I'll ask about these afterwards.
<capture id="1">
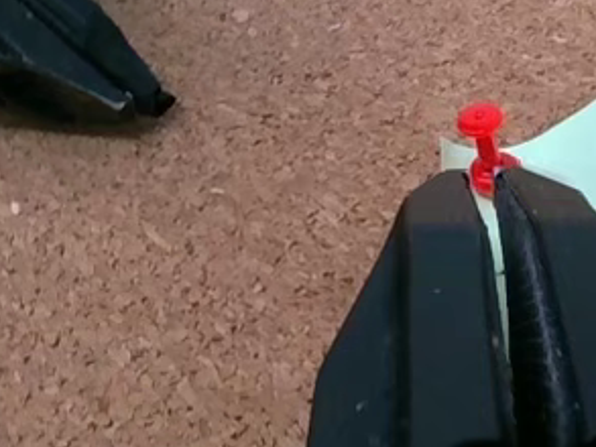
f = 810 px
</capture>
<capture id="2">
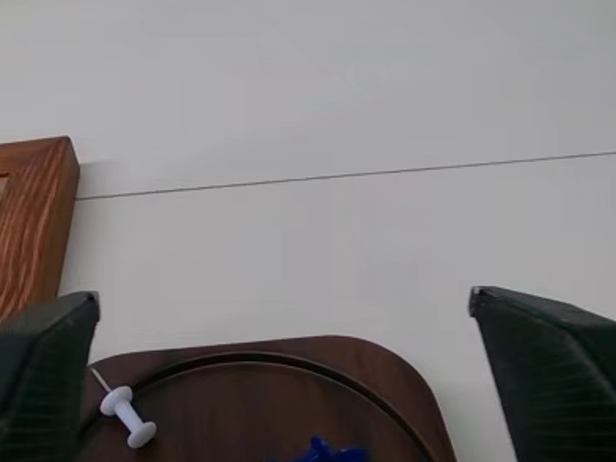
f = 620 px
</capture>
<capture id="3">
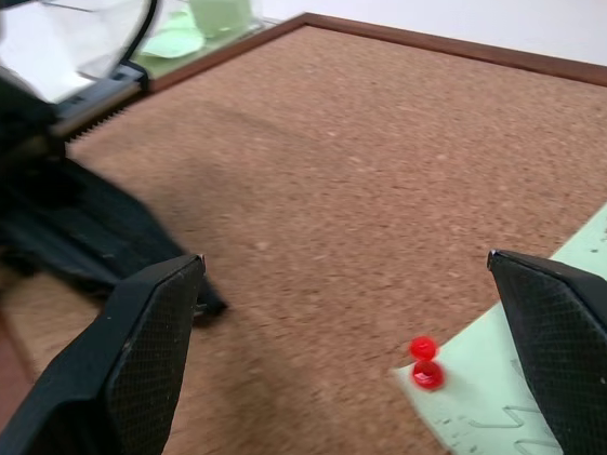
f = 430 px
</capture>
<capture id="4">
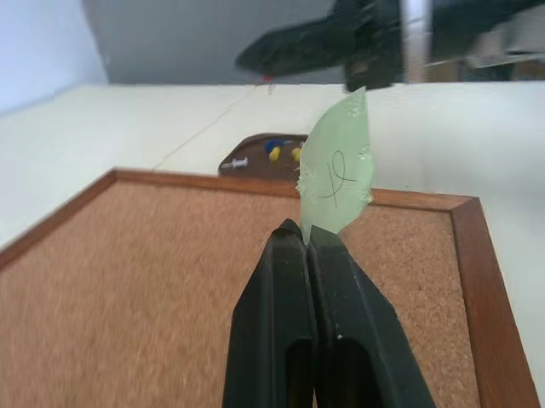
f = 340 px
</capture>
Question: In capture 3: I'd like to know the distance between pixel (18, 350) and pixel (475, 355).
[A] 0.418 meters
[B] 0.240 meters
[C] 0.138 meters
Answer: [C] 0.138 meters

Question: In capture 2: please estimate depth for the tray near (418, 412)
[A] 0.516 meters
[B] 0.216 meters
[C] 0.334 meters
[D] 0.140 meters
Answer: [D] 0.140 meters

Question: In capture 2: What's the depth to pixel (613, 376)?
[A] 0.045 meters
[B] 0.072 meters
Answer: [B] 0.072 meters

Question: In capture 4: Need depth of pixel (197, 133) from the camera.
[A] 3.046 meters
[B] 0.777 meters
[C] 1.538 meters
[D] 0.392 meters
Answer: [D] 0.392 meters

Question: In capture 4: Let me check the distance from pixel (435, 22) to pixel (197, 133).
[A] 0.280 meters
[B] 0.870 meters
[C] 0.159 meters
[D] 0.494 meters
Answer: [A] 0.280 meters

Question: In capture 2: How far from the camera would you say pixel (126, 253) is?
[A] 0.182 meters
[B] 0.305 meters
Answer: [A] 0.182 meters

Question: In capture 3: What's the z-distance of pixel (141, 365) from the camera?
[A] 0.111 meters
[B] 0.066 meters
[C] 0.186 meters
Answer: [B] 0.066 meters

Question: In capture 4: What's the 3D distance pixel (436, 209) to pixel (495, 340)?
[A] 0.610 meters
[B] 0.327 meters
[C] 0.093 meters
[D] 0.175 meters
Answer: [C] 0.093 meters

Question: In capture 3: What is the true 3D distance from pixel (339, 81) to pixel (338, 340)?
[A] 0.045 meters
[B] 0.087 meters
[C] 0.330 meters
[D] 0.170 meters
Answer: [D] 0.170 meters

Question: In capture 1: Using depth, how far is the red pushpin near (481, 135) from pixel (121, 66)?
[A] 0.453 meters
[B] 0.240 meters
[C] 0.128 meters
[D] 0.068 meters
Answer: [D] 0.068 meters

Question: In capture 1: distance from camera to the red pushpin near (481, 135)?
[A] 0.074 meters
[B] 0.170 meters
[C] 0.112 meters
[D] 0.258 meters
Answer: [C] 0.112 meters

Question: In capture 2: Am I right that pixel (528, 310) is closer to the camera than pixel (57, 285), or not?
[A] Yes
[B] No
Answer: [A] Yes

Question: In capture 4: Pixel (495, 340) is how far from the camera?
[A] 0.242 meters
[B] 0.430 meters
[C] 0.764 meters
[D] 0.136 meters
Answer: [D] 0.136 meters

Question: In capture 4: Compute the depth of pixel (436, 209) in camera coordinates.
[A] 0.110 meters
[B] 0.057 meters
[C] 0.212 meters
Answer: [C] 0.212 meters

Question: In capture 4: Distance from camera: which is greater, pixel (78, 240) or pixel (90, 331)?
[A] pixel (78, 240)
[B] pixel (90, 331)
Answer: [A] pixel (78, 240)

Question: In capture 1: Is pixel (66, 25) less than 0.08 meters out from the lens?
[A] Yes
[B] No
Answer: [B] No

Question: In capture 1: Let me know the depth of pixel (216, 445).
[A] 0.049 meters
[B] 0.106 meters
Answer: [B] 0.106 meters

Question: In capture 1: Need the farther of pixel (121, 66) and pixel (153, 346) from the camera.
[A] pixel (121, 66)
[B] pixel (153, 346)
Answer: [A] pixel (121, 66)

